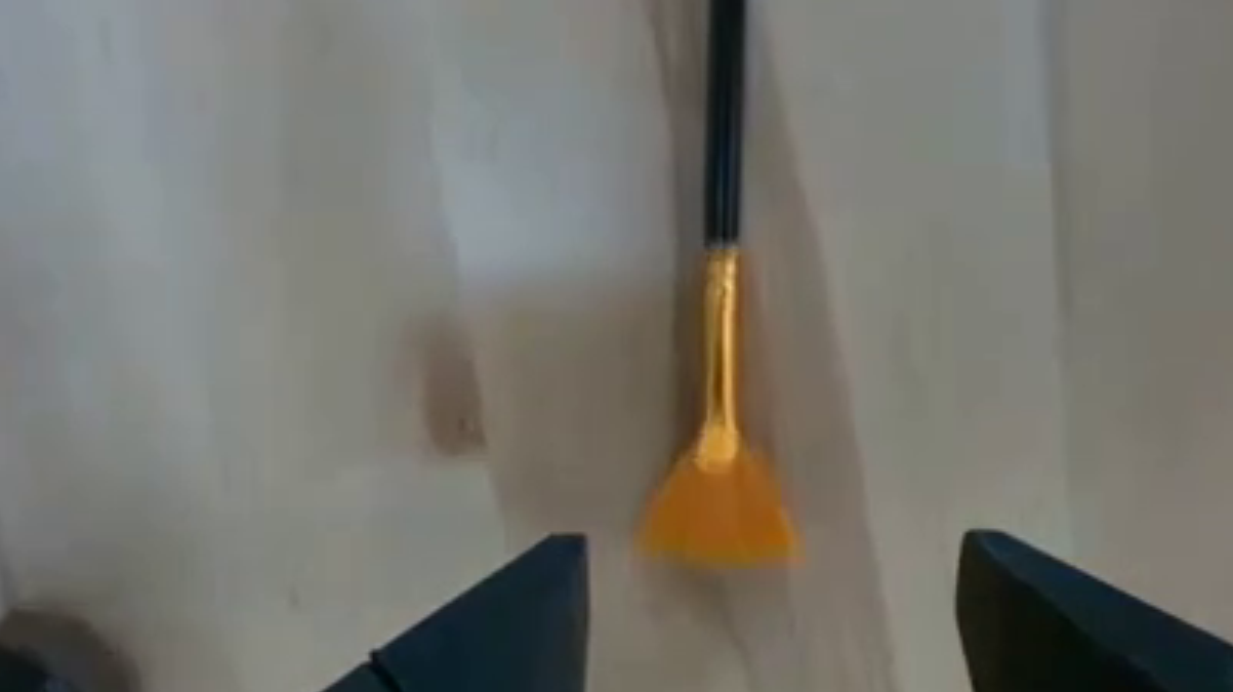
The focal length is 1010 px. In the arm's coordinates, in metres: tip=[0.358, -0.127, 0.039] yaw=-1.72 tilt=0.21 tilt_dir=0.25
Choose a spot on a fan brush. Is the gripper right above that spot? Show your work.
Fan brush: pixel (714, 299)
Going straight down, the gripper lands at: (796, 481)
Offset right in the image ≈ -0.012 m
Offset up in the image ≈ 0.027 m
Image right, in the arm's axes = (cos(yaw), sin(yaw)) = (cos(-1.72), sin(-1.72)) = (-0.149, -0.989)
Image up, in the arm's axes = (-sin(yaw), cos(yaw)) = (0.989, -0.149)
Move = offset right × image right + offset up × image up = -0.012 × (-0.149, -0.989) + 0.027 × (0.989, -0.149) = (0.028, 0.008) m
Goal = tip + move = (0.358, -0.127) + (0.028, 0.008) = (0.386, -0.119) m
Length of the move = √(0.028² + 0.008²) = 0.029 m
Lined up (within 0.02 m)? 0.029 ≥ 0.02, so no
